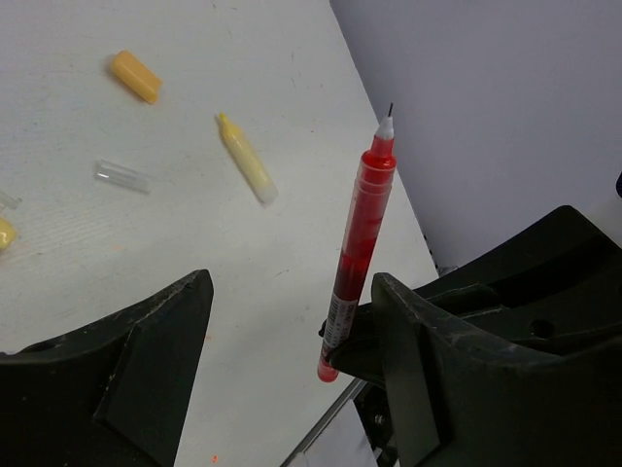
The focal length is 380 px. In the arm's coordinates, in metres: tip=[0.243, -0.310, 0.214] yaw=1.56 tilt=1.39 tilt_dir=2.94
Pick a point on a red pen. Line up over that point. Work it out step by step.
Red pen: pixel (376, 167)
Where the gripper would land: (101, 336)
Gap right in the picture ≈ -0.031 m (as if seen from straight overhead; perspective puts the point's pixel right of the landing spot)
Gap up in the picture ≈ 0.009 m
Picture right, in the arm's axes = (cos(yaw), sin(yaw)) = (cos(1.56), sin(1.56)) = (0.011, 1.000)
Picture up, in the arm's axes = (-sin(yaw), cos(yaw)) = (-1.000, 0.011)
Move = gap right · picture right + gap up · picture up = -0.031 · (0.011, 1.000) + 0.009 · (-1.000, 0.011) = (-0.009, -0.031) m
Target = tip + move = (0.243, -0.310) + (-0.009, -0.031) = (0.234, -0.341) m
Distance to move = √((-0.009)² + (-0.031)²) = 0.032 m
Lined up before moving (within 0.02 m)? 0.032 ≥ 0.02, so no
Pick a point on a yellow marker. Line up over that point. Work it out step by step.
Yellow marker: pixel (126, 65)
Where the gripper would land: (101, 336)
Gap right in the picture ≈ -0.038 m (as if seen from straight overhead; perspective puts the point's pixel right of the landing spot)
Gap up in the picture ≈ 0.214 m
Picture right, in the arm's axes = (cos(yaw), sin(yaw)) = (cos(1.56), sin(1.56)) = (0.011, 1.000)
Picture up, in the arm's axes = (-sin(yaw), cos(yaw)) = (-1.000, 0.011)
Move = gap right · picture right + gap up · picture up = -0.038 · (0.011, 1.000) + 0.214 · (-1.000, 0.011) = (-0.214, -0.036) m
Target = tip + move = (0.243, -0.310) + (-0.214, -0.036) = (0.029, -0.346) m
Distance to move = √((-0.214)² + (-0.036)²) = 0.217 m
Lined up before moving (within 0.02 m)? 0.217 ≥ 0.02, so no
